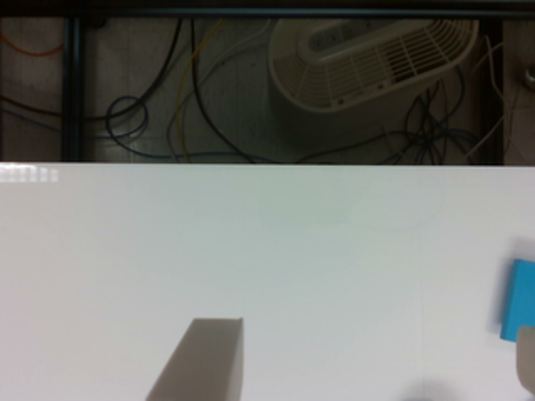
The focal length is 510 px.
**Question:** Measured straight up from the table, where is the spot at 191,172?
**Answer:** ~0.000 meters.

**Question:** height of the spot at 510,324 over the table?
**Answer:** ~0.015 meters.

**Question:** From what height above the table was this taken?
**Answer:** ~0.447 meters.

